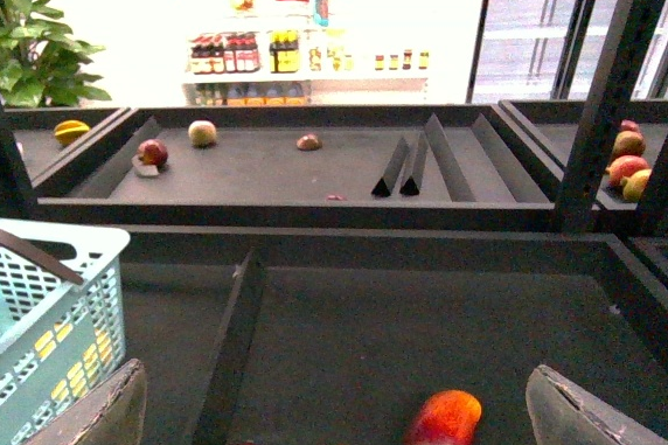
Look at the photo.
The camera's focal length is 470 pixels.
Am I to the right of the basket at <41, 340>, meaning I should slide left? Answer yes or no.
yes
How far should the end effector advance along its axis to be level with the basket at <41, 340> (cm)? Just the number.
28
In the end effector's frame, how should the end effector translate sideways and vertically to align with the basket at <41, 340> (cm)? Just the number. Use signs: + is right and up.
[-26, -21]
